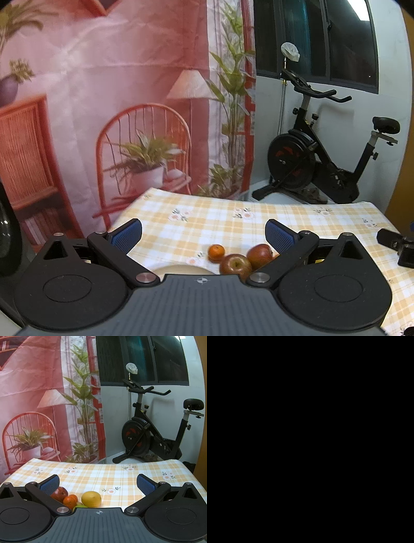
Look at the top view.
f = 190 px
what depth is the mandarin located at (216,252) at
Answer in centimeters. It's about 39 centimeters away.
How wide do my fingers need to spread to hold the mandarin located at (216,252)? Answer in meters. I'd estimate 0.04 meters.
